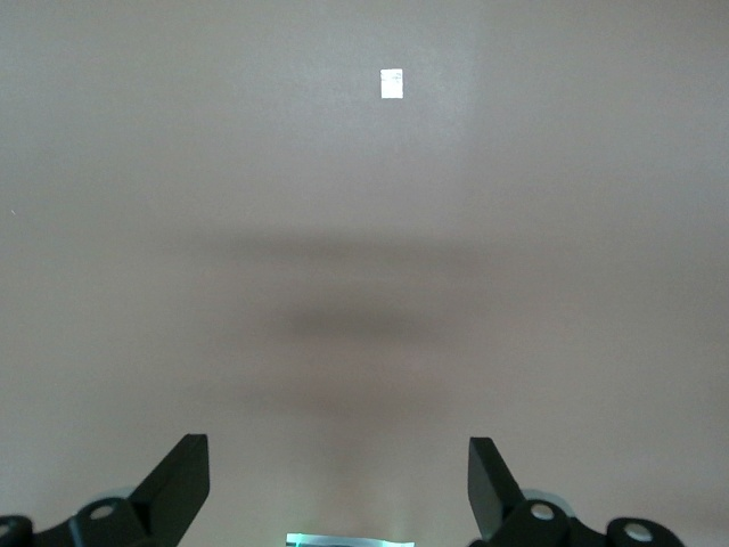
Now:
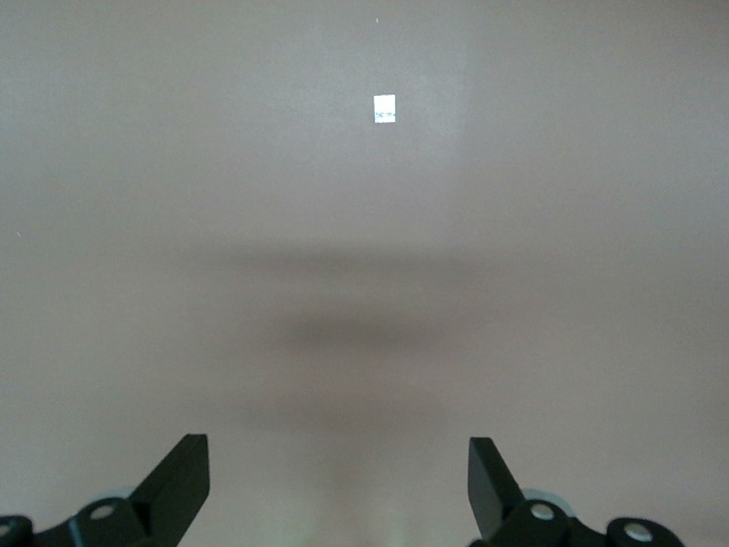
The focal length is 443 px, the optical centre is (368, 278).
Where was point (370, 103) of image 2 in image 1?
[377, 77]
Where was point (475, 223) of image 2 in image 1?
[483, 205]
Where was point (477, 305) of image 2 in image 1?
[484, 290]
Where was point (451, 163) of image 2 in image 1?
[460, 142]
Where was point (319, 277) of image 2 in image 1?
[322, 259]
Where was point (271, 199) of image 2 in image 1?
[273, 178]
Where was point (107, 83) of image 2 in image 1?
[102, 54]
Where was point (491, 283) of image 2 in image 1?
[498, 267]
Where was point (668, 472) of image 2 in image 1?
[673, 461]
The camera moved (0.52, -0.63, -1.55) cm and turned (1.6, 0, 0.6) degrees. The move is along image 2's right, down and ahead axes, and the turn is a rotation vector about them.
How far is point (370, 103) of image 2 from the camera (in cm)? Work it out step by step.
In image 1: (377, 77)
Lens distortion: small
With the camera's turn undone = (377, 77) rotated by (-1.6, 0, -0.6) degrees = (375, 92)
Parallax in y = 92 − 103 = -11 px
Pixels from centre = 92 − 278 = -186 px
Depth = (focal length × move down − pixels from centre × move ahead) / parallax = (443 × (-0.63) − (-186) × (-1.55)) / (-11) = (-279.09 − 288.3) / (-11) = -567.39 / (-11) = 51.6 cm
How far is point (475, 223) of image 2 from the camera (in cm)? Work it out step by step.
In image 1: (483, 205)
Lens distortion: small
With the camera's turn undone = (483, 205) rotated by (-1.6, 0, -0.6) degrees = (482, 216)
Parallax in x = 482 − 475 = 7 px, too small to triangulate
Estimated depth ≈ 54.6 cm
